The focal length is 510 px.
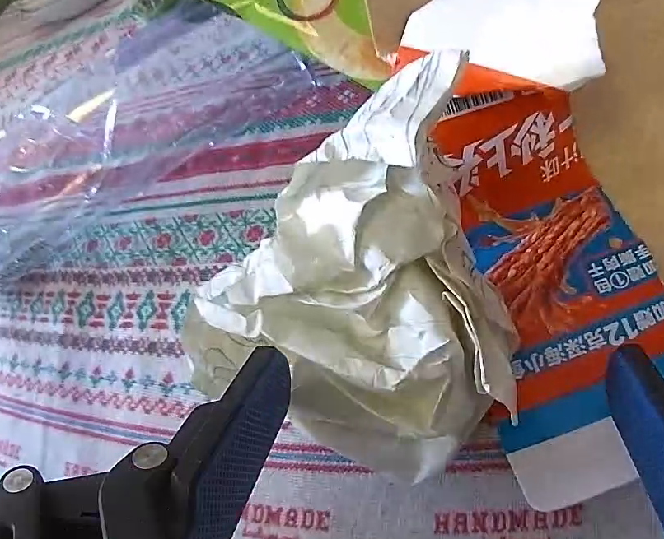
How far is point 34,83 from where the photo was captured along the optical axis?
316 mm

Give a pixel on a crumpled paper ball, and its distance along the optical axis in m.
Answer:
(363, 299), 0.106 m

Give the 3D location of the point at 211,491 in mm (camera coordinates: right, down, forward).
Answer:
(-22, 38, 80)

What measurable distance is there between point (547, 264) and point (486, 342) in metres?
0.06

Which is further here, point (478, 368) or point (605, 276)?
point (605, 276)

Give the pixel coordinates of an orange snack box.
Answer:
(546, 250)

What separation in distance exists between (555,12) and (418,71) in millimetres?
44

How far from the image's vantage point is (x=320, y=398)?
120 mm

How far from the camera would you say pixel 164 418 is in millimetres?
166

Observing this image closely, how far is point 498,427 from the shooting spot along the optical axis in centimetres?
12.8

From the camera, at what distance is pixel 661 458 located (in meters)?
0.07

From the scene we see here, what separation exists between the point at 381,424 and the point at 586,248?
0.268ft

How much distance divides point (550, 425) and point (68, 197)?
23.7 centimetres

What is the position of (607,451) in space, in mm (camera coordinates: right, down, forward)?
(68, 49, 111)

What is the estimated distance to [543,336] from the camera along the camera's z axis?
0.437 feet

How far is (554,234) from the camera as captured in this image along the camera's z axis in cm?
14.6

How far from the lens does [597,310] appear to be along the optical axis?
0.423 ft

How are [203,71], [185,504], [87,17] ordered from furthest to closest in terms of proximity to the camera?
[87,17], [203,71], [185,504]

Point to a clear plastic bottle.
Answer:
(60,183)

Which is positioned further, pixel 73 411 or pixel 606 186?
pixel 73 411
